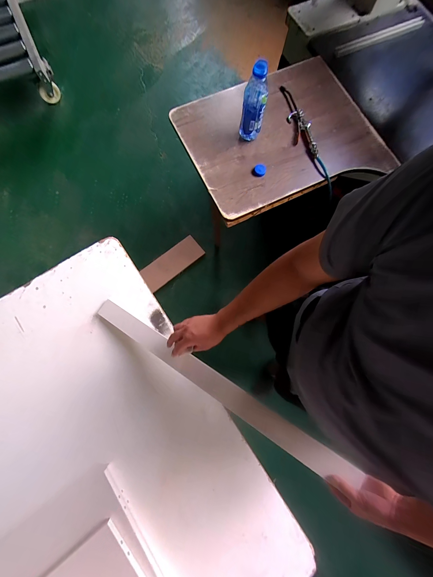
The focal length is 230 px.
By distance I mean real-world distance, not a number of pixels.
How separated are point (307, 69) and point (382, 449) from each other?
1.099 m

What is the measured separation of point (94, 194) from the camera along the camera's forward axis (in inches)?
63.00

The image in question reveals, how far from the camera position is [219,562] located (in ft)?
2.058

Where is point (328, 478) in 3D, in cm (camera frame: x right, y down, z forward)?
(25.2, 42.8, 51.1)

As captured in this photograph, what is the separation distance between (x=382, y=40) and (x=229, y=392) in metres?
1.228

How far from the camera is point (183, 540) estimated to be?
637 millimetres

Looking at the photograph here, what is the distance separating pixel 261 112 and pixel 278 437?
90.3cm

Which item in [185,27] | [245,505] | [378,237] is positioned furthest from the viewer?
[185,27]

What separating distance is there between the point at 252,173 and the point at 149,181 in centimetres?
123.7

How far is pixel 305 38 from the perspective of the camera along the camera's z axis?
846 mm

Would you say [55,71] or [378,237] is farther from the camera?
[55,71]

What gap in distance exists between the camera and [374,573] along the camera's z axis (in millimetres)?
1276

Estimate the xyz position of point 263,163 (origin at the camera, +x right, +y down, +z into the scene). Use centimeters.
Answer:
(16.0, -42.3, 76.7)

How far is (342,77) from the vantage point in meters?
0.858

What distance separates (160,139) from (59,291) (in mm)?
1496

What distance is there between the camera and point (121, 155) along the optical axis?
1.640 meters

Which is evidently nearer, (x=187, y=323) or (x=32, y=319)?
(x=187, y=323)

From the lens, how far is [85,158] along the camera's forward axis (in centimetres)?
157.5

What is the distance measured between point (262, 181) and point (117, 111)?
1611 millimetres

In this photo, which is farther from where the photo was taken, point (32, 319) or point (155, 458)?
point (32, 319)

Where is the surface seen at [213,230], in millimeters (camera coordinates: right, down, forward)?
(-23, -374, 1472)

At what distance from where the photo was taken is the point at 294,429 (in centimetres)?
56.0

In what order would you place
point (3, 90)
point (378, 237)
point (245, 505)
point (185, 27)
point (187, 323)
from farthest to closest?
point (185, 27)
point (3, 90)
point (245, 505)
point (187, 323)
point (378, 237)
